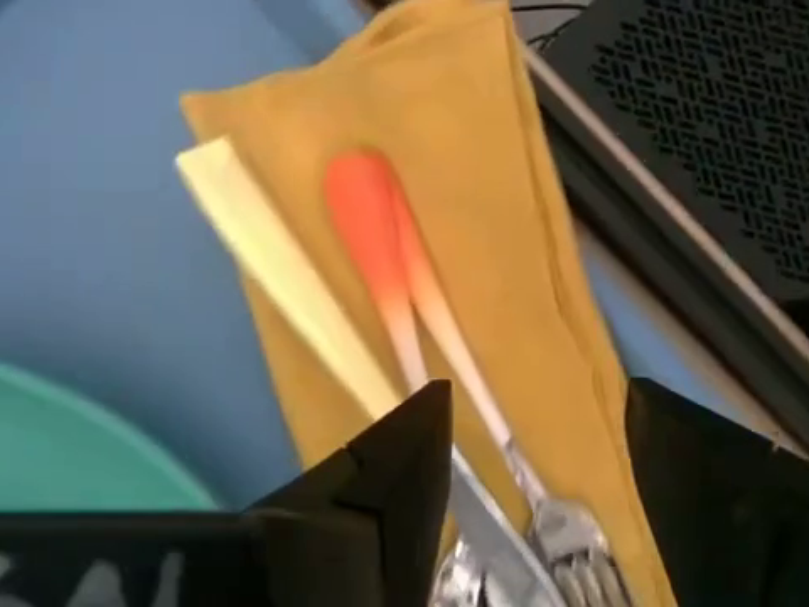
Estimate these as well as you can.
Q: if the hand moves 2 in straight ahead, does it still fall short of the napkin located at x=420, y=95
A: yes
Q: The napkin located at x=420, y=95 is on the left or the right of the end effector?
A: left
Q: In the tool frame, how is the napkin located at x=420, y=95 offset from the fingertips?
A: left by 1.2 in; up by 2.3 in; forward by 3.1 in
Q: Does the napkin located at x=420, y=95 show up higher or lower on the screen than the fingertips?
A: higher
